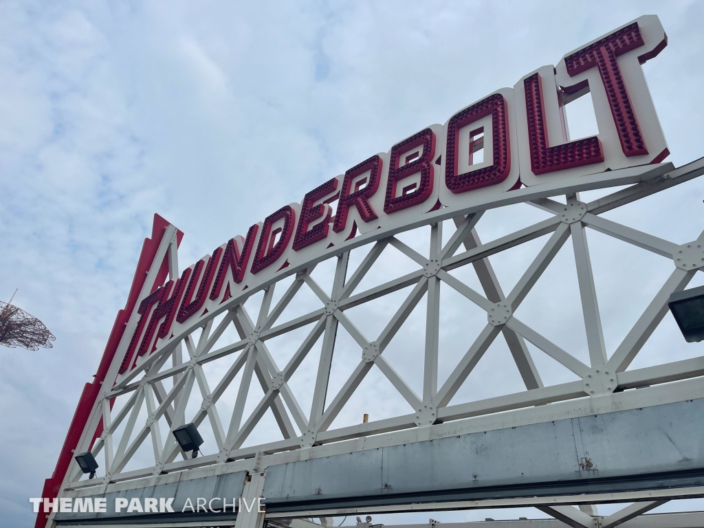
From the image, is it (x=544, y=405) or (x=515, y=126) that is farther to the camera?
(x=515, y=126)

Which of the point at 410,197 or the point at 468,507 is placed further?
the point at 410,197

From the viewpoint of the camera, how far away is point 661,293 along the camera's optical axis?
5.77m

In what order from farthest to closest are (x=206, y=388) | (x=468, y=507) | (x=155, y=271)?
(x=155, y=271)
(x=206, y=388)
(x=468, y=507)

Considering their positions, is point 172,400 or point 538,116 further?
point 172,400

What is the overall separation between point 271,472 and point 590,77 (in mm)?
7646

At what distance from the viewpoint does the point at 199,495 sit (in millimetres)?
9227

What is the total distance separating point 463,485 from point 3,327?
1786 inches

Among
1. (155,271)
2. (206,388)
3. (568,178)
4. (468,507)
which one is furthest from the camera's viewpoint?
(155,271)

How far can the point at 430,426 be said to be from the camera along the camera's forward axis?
22.2 ft

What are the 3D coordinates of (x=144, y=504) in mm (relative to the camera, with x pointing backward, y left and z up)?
(-10359, 4055, -4701)

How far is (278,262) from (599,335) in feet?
24.0

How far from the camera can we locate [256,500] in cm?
812

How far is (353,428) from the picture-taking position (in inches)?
307

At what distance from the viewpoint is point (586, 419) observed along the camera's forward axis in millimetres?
5336

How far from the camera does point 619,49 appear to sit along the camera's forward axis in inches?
296

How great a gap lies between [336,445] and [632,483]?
163 inches

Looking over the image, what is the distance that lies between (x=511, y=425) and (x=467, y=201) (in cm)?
386

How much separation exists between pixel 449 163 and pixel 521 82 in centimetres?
173

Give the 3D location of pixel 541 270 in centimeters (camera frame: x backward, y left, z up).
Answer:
(-711, -254, -9)

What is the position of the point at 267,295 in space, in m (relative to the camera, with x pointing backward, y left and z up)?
(-11.80, 1.88, -0.70)

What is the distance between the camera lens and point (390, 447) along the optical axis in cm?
687

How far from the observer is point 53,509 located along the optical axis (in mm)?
13656
